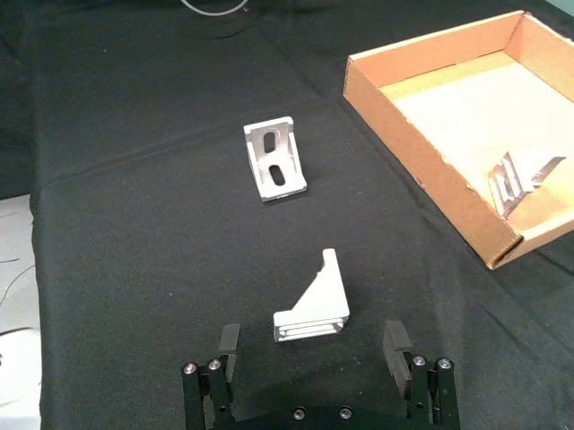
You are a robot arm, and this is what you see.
Identify whichever of the tan box located at 421,184 and the point at 483,240 lies farther from the camera.
tan box located at 421,184
How much farther away does the point at 210,18 sit than the point at 174,191, in centimetres?
13.7
the point at 311,365 further from lens than the point at 170,177
Yes or no?
no
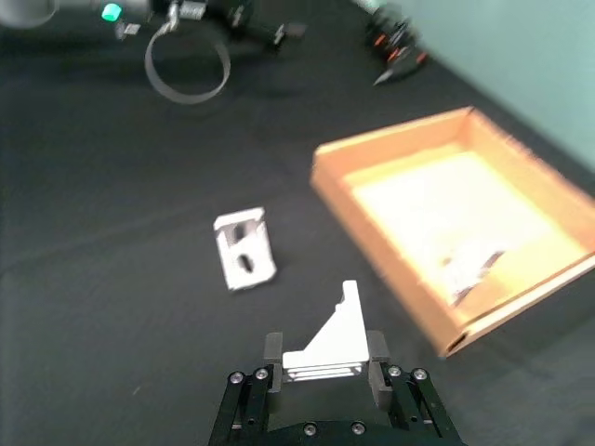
Identify whichever of the point at 465,356 and the box located at 436,204 lies farther from the camera.
box located at 436,204
How much farther away does the point at 244,56 sit than the point at 92,405, in centimetres?
29.5
the point at 338,177 further from lens than the point at 447,354
Yes or no?
yes
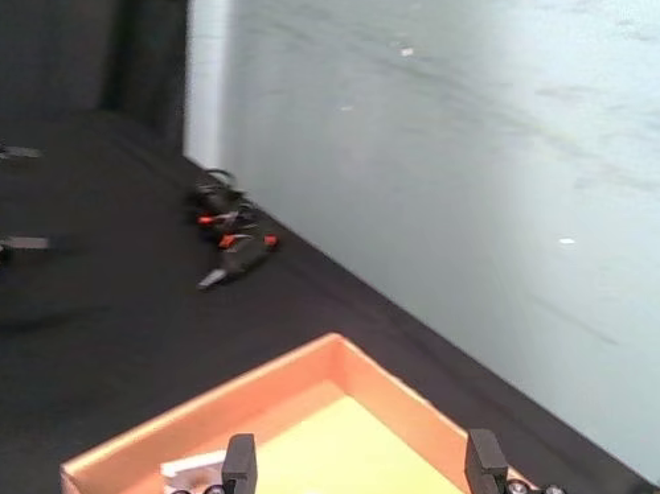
Identify whichever of the point at 594,32 and the point at 335,443 lies farther from the camera.
point at 594,32
How much farther away does the point at 259,272 sit than the box located at 204,419, in centimetres?
19.7
the point at 85,395 further from lens than the point at 365,172
Yes or no?
no
